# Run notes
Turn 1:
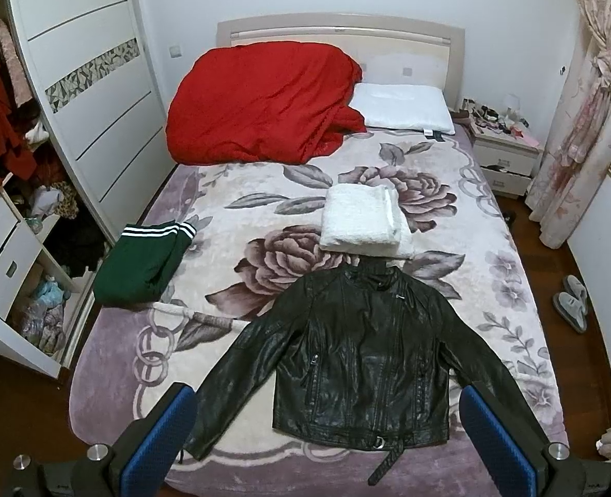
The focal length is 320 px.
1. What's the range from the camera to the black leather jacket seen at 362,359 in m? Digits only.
0.756
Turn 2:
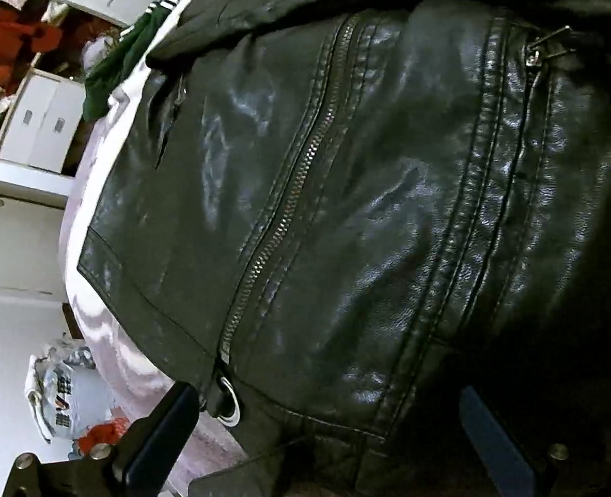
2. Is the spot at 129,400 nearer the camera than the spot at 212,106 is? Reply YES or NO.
NO.
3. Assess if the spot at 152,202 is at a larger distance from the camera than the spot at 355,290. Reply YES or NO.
YES.
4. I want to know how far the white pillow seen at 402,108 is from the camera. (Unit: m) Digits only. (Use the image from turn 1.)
1.530
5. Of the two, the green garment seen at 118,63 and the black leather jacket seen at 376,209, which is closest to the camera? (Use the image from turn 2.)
black leather jacket
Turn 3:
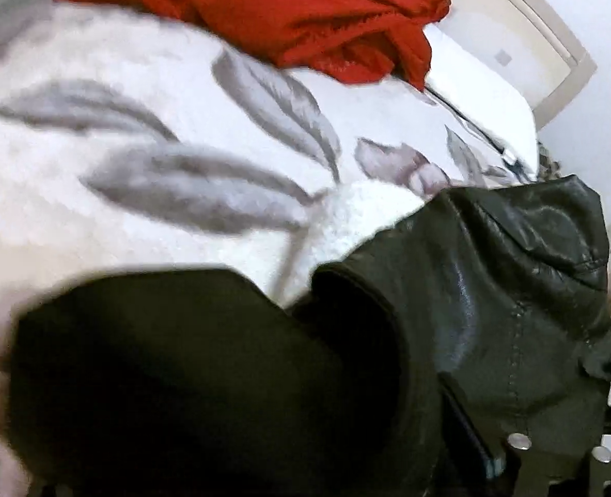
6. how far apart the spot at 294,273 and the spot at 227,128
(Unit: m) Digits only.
0.178
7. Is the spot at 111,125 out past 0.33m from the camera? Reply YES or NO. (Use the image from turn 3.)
NO.
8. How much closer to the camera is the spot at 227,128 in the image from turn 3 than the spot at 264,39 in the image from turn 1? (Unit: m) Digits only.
1.326
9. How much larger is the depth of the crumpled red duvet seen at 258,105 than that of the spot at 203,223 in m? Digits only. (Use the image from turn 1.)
0.231
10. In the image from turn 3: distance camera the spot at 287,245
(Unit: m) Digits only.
0.258
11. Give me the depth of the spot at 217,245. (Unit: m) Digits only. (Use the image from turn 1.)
1.052
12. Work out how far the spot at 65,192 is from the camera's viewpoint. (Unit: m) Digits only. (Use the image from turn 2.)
1.214
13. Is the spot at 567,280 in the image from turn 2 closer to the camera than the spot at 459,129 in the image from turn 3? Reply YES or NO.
YES.
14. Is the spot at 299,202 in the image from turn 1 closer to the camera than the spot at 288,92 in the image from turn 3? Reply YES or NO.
NO.
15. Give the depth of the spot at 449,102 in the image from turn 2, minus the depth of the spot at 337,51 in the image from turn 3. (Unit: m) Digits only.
-0.358
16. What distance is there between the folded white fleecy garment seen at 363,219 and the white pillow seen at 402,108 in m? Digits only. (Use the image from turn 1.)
0.929
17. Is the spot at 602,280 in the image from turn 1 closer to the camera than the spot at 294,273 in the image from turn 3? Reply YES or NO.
NO.
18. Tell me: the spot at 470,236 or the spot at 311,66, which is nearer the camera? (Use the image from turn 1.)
spot at 470,236
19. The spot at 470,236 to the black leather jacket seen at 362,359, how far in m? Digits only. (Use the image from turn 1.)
0.623
